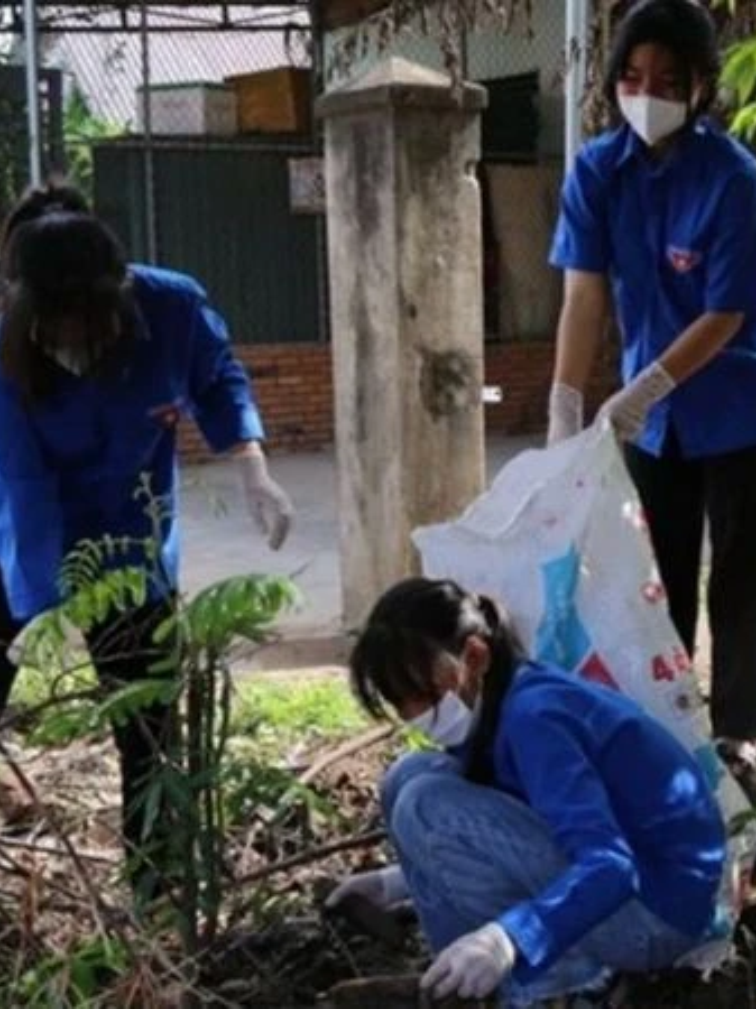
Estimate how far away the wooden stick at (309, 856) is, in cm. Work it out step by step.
Edge pixels: (234, 881), (384, 833)
True span ≈ 28.9 cm
Span in pixels = sqrt((384 - 234)^2 + (881 - 833)^2) = 157 px
Focal length ≈ 1760 px
Distance = focal length * true span / span in pixels = 1760 * 28.9 / 157 = 324.0 cm
